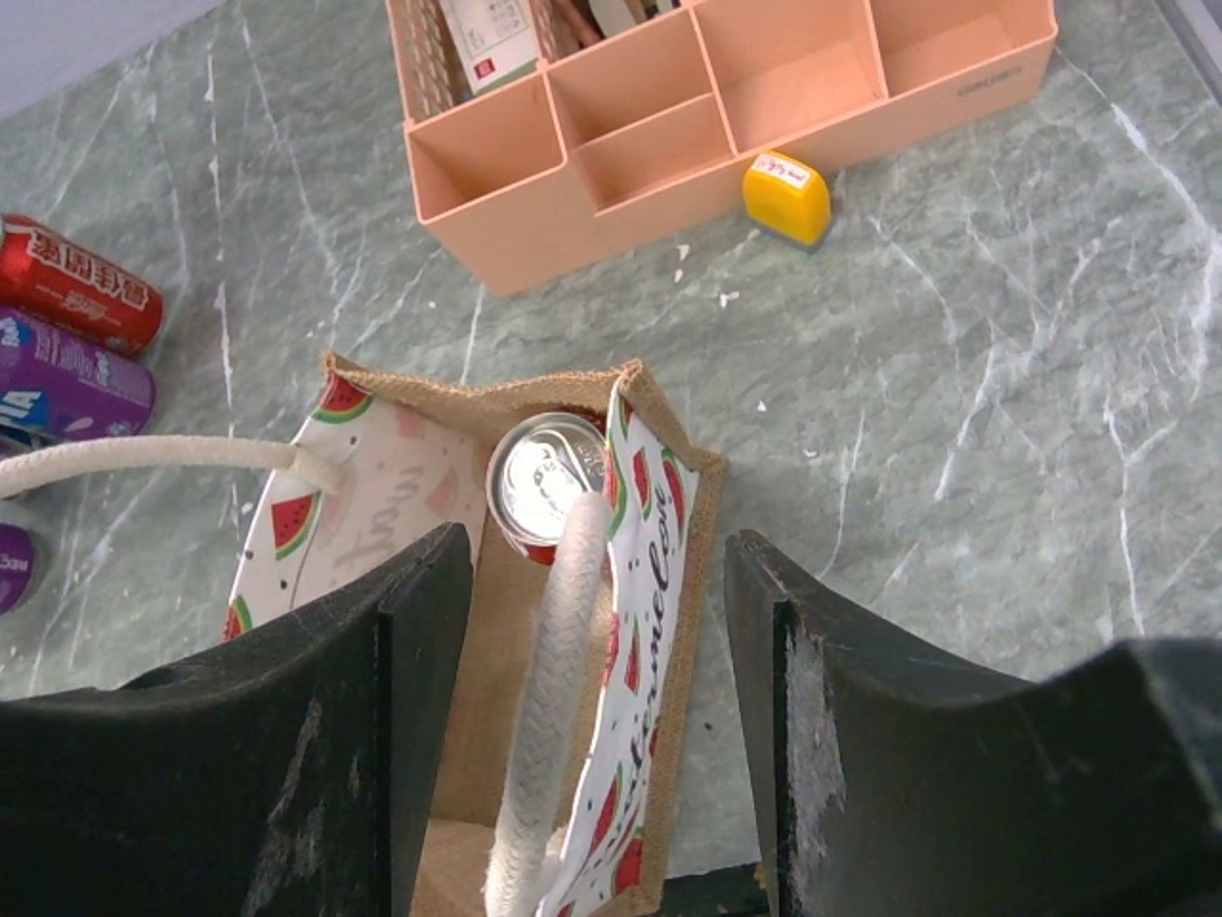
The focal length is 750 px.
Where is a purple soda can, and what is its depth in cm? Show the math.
Position in the image: (65, 390)
Opposite edges: (45, 434), (84, 342)
Span in pixels = √((84 − 45)² + (434 − 342)²) = 100 px
Actual span ≈ 6.2 cm
Depth = focal length × actual span / span in pixels = 750 × 6.2 / 100 = 46.5 cm
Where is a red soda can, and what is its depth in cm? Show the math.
Position in the image: (548, 459)
Opposite edges: (505, 532), (584, 419)
Span in pixels = √((584 − 505)² + (532 − 419)²) = 138 px
Actual span ≈ 5.5 cm
Depth = focal length × actual span / span in pixels = 750 × 5.5 / 138 = 29.9 cm
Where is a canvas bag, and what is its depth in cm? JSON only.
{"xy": [409, 440], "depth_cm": 34.7}
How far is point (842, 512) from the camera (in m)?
0.371
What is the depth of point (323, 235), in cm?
52.2
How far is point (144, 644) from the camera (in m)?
0.478
